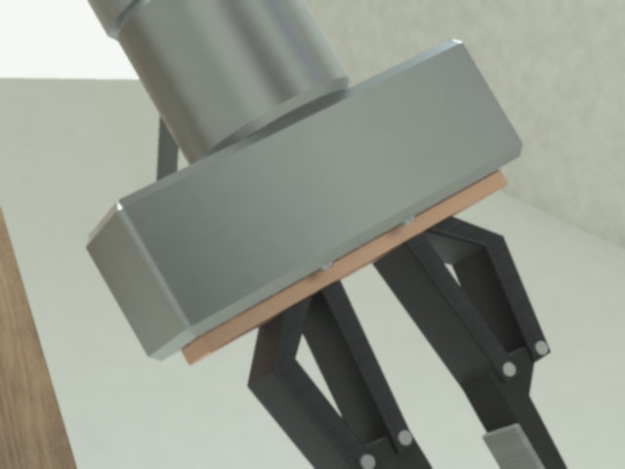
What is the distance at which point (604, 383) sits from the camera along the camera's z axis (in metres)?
3.350

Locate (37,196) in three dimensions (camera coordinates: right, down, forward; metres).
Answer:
(-0.863, -0.118, 4.305)

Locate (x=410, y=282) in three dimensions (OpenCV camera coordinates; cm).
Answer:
(3.2, 1.6, 45.1)

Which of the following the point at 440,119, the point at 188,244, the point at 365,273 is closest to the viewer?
the point at 188,244

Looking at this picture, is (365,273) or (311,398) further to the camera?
(365,273)

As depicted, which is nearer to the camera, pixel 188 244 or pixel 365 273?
pixel 188 244

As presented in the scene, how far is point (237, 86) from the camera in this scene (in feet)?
1.379

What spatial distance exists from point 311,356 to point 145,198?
9.729 ft

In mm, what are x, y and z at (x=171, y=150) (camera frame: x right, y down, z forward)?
(-402, -238, 3913)

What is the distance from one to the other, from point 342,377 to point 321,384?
2791 millimetres

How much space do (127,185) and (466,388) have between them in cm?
409.7

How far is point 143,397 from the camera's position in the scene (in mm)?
3066

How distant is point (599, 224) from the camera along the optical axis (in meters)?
4.399

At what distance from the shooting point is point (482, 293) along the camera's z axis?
18.19 inches

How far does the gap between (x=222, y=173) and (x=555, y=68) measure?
419.4cm

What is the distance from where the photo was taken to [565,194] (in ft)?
14.814

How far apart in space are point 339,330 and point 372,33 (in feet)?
16.373

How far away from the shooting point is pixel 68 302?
11.598 ft

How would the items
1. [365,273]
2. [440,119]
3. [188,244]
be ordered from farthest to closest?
[365,273] → [440,119] → [188,244]

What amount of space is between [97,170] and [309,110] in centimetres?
424.8

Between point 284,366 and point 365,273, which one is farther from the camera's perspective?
point 365,273

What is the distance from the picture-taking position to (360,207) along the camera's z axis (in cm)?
42.9

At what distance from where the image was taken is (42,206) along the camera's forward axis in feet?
13.849
